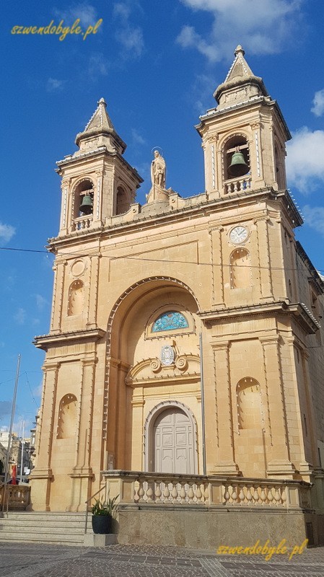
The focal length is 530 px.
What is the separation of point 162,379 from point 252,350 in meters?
4.22

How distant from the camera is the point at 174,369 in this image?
19453mm

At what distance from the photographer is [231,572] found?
9.00m

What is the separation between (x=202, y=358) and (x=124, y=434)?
451cm

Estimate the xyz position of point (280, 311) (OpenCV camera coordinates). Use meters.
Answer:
(3.70, 0.73, 16.53)

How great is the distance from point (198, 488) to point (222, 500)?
0.65m

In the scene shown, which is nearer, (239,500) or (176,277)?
(239,500)

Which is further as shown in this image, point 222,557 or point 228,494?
point 228,494

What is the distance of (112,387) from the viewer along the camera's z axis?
19344 millimetres

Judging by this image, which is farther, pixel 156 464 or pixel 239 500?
pixel 156 464

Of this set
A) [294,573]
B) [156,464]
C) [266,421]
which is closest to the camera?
[294,573]

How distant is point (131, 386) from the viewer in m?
20.1

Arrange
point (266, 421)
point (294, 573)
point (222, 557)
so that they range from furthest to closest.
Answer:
point (266, 421) → point (222, 557) → point (294, 573)

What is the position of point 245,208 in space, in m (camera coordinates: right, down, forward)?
(2.95, -2.81, 18.62)

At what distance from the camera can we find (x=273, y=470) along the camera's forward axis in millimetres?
14906

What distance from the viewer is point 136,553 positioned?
10.8 metres

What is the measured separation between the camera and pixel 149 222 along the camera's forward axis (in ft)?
67.4

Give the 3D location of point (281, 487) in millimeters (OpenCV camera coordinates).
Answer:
(3097, 5172, 13766)

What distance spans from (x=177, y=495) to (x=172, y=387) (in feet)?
22.0

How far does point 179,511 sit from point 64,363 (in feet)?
29.8

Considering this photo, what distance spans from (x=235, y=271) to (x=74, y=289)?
694 cm

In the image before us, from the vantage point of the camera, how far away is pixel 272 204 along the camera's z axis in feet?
60.1

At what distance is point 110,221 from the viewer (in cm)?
2177
